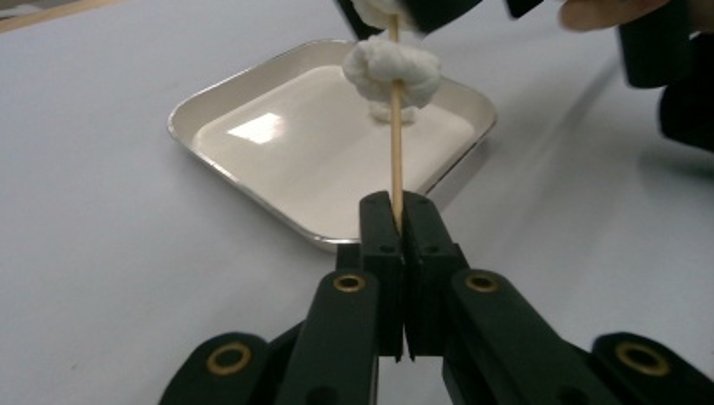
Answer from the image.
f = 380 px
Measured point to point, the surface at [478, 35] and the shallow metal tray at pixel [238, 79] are 0.221m apart.
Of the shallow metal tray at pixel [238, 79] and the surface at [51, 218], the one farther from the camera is the shallow metal tray at pixel [238, 79].
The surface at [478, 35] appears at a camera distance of 0.338m.
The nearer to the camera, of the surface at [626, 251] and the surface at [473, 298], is the surface at [473, 298].
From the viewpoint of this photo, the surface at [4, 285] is 0.156m away.
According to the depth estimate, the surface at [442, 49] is 0.317m from the camera.
